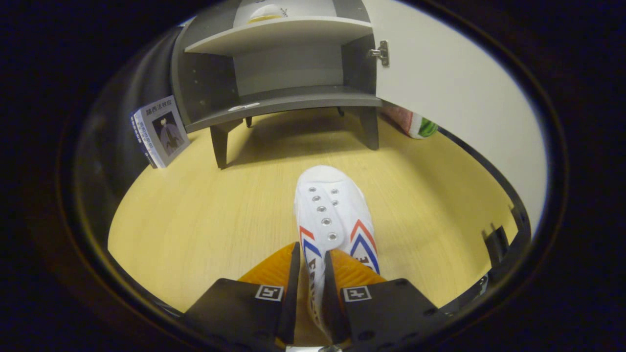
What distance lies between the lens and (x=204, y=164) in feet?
1.10

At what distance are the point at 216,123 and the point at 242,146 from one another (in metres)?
0.17

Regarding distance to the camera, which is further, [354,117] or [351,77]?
[354,117]

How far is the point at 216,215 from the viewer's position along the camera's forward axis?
0.22 meters

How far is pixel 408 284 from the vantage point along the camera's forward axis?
0.06m

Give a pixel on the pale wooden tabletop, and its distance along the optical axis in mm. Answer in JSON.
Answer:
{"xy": [205, 220], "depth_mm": 207}

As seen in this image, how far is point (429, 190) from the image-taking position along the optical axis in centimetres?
24.0

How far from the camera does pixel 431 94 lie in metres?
0.12

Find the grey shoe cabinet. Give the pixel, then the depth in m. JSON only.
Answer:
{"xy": [283, 73], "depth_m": 0.380}

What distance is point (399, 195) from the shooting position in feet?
0.78

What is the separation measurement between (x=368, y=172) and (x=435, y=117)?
17.1 cm

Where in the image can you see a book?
(159,131)

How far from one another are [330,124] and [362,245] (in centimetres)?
41.6

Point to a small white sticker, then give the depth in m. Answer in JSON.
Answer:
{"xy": [240, 107], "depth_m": 0.232}

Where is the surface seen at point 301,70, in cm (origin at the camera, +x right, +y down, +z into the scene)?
(-4.8, -40.1, 37.9)

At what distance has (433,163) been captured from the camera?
0.30 m

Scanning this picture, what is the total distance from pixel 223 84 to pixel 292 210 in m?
0.41

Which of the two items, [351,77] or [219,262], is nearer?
[219,262]

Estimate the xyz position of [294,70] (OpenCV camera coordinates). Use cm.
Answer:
(-7.1, -40.0, 37.6)

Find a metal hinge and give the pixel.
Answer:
(382, 52)

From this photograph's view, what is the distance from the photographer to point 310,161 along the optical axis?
1.042 feet

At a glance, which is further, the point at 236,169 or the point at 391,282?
the point at 236,169
